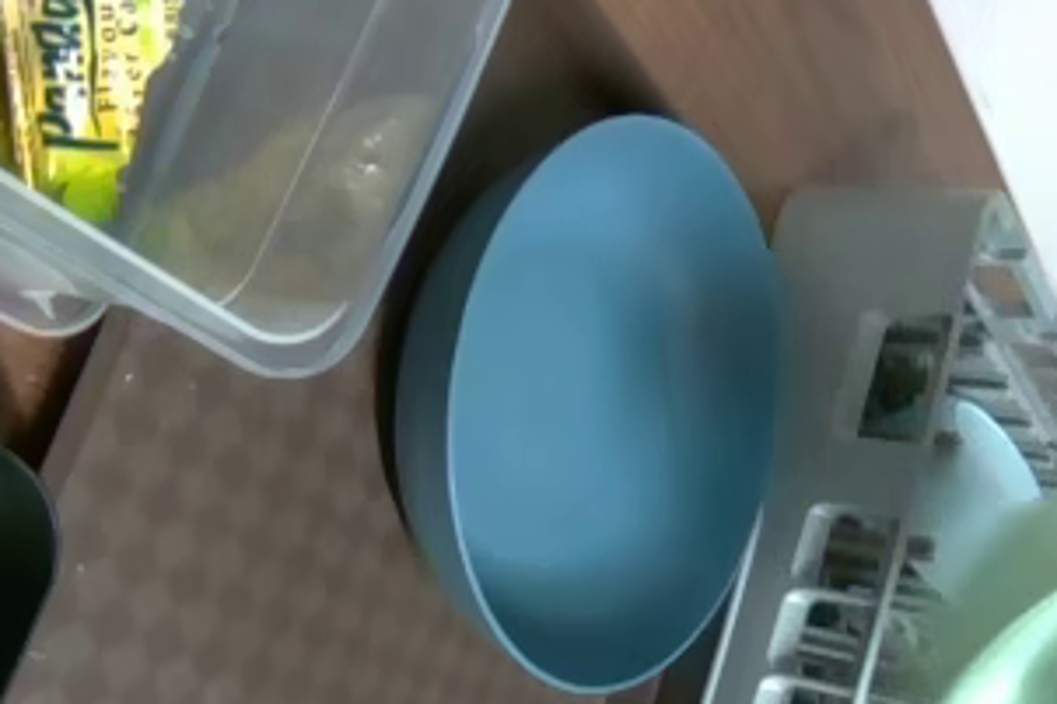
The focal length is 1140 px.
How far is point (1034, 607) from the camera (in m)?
0.35
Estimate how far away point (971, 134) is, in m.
0.74
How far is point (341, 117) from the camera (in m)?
0.25
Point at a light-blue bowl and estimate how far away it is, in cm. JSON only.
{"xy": [593, 352], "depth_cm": 44.8}
